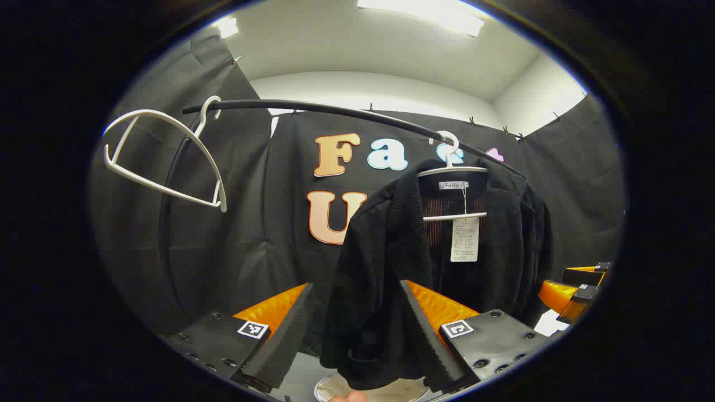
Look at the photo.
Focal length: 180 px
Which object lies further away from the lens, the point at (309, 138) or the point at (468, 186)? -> point at (309, 138)
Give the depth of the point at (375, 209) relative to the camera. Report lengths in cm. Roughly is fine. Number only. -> 32
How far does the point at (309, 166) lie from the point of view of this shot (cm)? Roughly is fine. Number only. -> 105
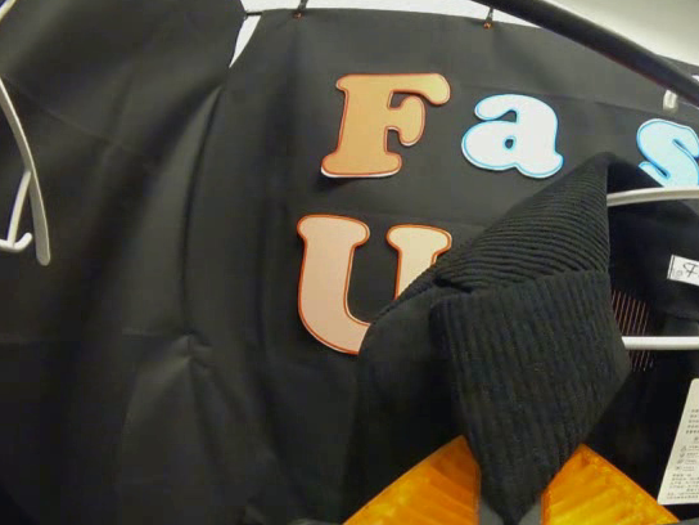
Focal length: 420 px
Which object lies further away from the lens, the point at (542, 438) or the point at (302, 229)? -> point at (302, 229)
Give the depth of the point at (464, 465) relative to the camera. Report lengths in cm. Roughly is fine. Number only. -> 10
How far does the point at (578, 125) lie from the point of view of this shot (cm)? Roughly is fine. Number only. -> 85
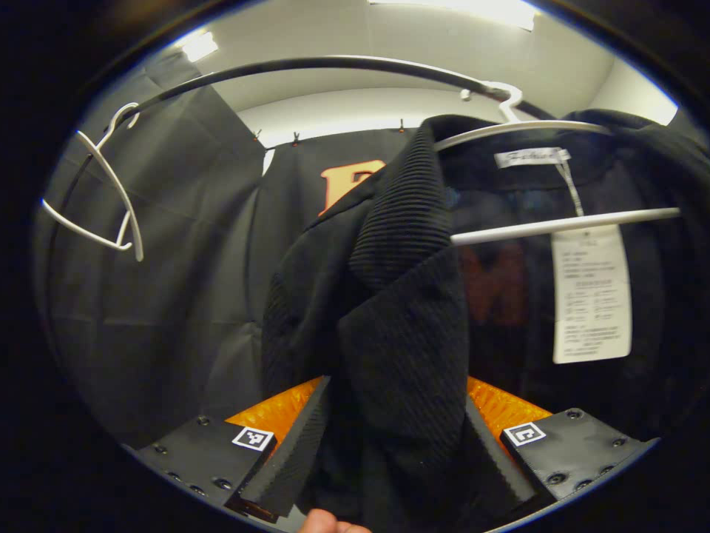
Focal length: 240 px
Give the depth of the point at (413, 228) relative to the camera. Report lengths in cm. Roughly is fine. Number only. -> 11
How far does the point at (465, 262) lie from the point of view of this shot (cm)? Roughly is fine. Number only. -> 14
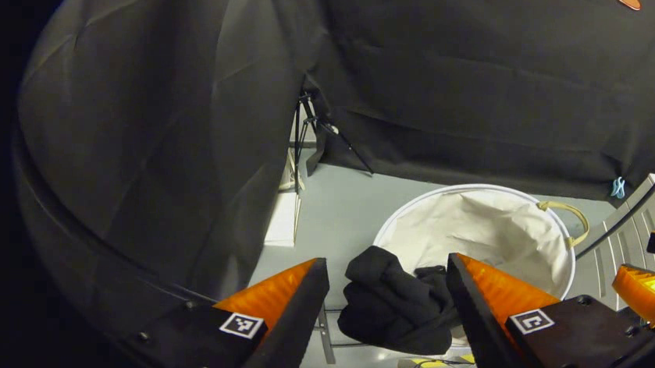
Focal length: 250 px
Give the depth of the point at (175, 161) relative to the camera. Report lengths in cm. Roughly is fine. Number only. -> 61
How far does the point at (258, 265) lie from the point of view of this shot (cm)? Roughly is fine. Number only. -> 95
